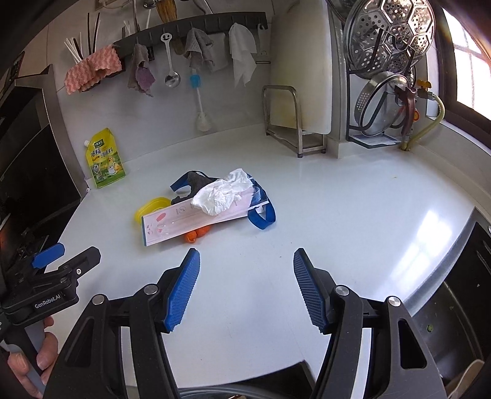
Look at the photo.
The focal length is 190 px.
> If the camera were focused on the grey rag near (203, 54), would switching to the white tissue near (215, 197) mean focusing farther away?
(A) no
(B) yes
A
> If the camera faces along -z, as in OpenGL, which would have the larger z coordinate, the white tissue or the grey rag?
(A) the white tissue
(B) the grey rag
A
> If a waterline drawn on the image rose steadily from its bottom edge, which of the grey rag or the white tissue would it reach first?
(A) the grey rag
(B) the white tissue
B
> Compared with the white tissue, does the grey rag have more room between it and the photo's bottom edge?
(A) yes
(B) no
A
